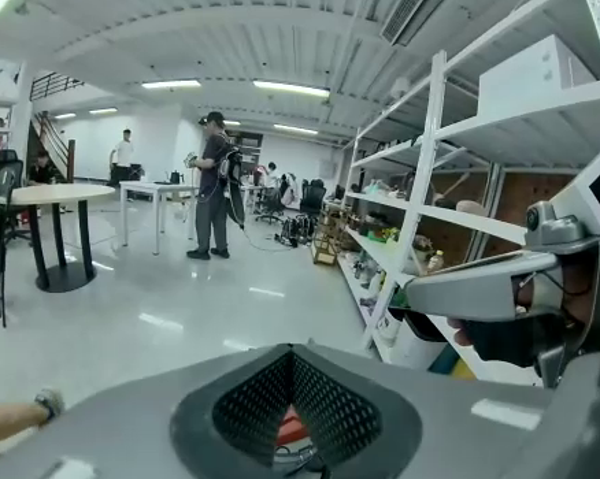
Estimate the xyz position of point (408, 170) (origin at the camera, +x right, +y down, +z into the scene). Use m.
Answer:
(1.261, -0.803, 2.199)

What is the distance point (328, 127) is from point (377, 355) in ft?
18.23

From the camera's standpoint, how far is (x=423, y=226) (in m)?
1.94

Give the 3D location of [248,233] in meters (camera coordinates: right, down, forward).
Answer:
(-0.917, -0.113, 3.615)

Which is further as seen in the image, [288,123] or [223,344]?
[288,123]

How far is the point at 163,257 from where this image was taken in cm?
198.4

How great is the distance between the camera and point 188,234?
273.4 centimetres

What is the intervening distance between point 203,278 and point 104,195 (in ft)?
3.62

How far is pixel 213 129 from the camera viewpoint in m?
1.96

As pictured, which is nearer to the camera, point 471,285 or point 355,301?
point 471,285

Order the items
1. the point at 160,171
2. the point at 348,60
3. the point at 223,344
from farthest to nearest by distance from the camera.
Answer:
the point at 160,171 > the point at 348,60 > the point at 223,344

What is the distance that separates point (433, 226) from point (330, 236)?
1.64 m

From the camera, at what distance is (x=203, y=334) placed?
1150mm

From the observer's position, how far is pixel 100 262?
5.034 feet

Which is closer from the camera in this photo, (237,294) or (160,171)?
(237,294)

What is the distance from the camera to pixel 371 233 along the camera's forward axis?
205.5 cm

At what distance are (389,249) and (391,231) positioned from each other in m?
0.19

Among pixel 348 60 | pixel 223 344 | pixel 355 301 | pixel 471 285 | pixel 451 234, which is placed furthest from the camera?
pixel 348 60

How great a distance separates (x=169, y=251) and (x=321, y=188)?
3967 millimetres

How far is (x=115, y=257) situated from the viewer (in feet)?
5.57

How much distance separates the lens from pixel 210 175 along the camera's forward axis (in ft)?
6.71

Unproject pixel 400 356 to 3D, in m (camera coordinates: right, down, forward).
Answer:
(0.518, 0.591, 0.911)

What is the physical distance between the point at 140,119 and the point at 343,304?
647.3 centimetres
